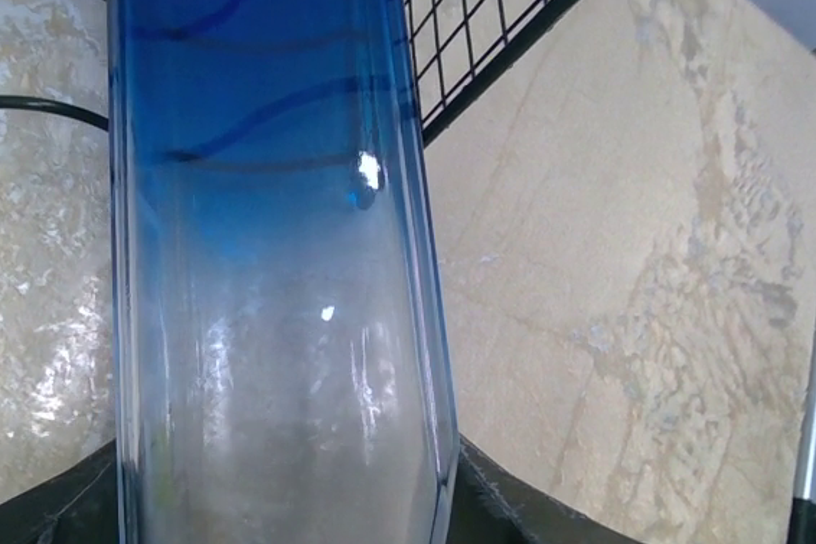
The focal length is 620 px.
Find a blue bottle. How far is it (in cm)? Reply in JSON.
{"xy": [287, 443], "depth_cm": 10.9}
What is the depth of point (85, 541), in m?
0.10
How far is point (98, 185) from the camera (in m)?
0.18
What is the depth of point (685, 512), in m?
0.24
